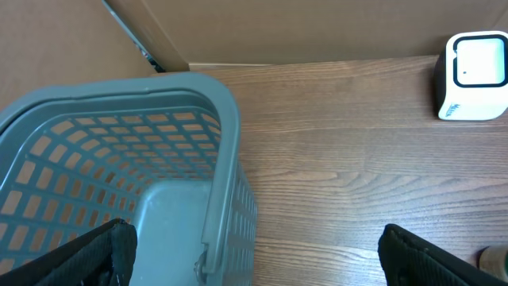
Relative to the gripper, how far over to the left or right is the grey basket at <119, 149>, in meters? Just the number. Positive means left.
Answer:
0.203
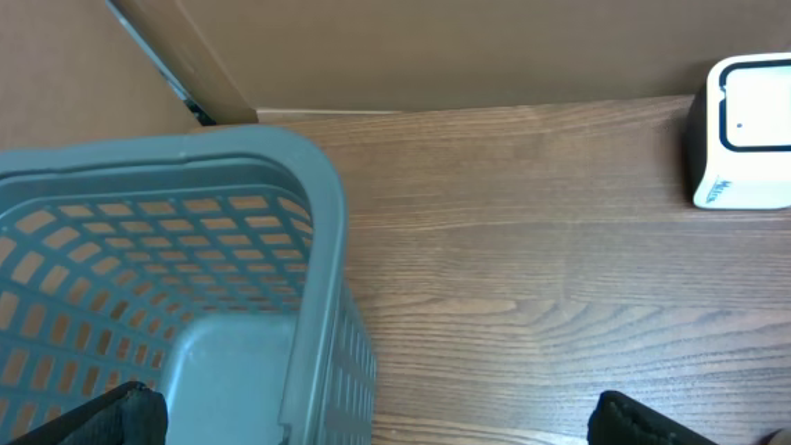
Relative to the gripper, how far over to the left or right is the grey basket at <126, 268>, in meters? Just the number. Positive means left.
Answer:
0.216
